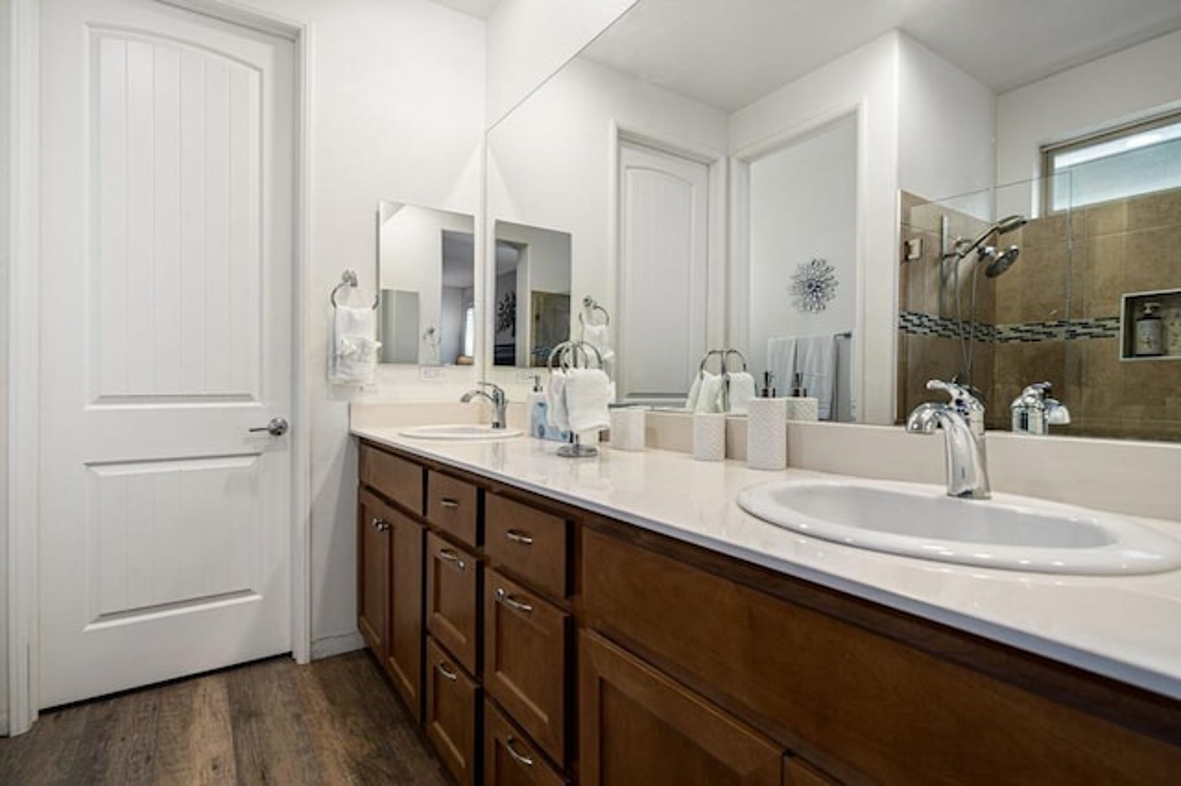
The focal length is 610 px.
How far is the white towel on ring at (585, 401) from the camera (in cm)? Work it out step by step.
Endpoints: (586, 369), (586, 433)
Real span ~ 16.2 cm
Apparent span = 433 - 369 = 64 px
Distance = focal length * real span / apparent span = 610 * 16.2 / 64 = 154.4 cm
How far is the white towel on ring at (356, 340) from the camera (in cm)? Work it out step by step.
Endpoints: (356, 307), (350, 385)
Real span ~ 28.4 cm
Apparent span = sqrt((356 - 350)**2 + (385 - 307)**2) = 78 px
Distance = focal length * real span / apparent span = 610 * 28.4 / 78 = 222.1 cm
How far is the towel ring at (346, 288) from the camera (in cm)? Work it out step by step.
Endpoints: (329, 296), (381, 296)
Real span ~ 19.4 cm
Apparent span = 381 - 329 = 52 px
Distance = focal length * real span / apparent span = 610 * 19.4 / 52 = 227.6 cm
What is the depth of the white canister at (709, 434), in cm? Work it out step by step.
Endpoints: (709, 413), (709, 461)
Real span ~ 11.6 cm
Apparent span = 461 - 413 = 48 px
Distance = focal length * real span / apparent span = 610 * 11.6 / 48 = 147.4 cm
